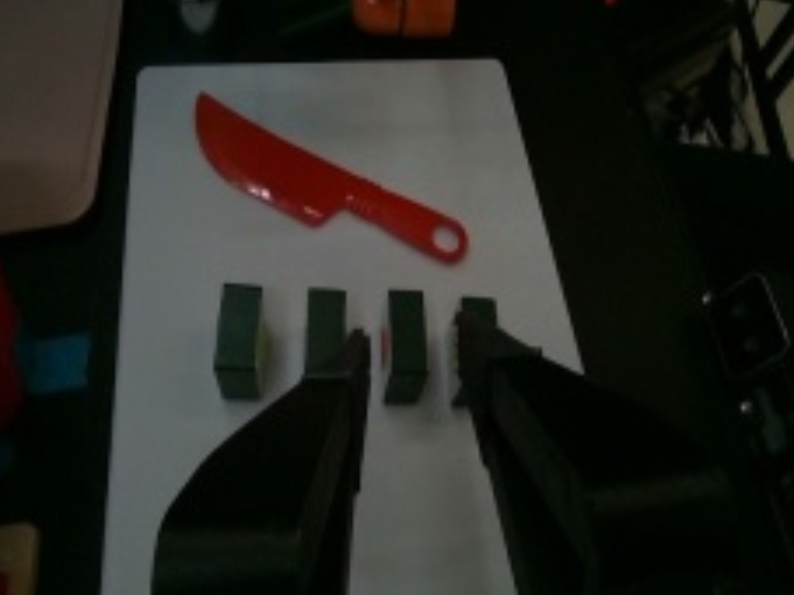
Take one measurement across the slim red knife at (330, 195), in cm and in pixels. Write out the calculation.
True size ~ 17.6 cm
Edges: (198, 129), (457, 260)
Size in pixels = sqrt((457 - 198)**2 + (260 - 129)**2) = 290 px
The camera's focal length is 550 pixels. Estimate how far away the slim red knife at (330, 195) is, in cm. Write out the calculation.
Distance from the camera = focal length * true size / size in pixels = 550 * 17.6 / 290 = 33.4 cm
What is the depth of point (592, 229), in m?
0.369
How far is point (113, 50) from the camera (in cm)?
36.3
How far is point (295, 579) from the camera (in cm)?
6.9
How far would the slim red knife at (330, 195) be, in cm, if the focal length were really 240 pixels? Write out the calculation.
Distance from the camera = focal length * true size / size in pixels = 240 * 17.6 / 290 = 14.6 cm
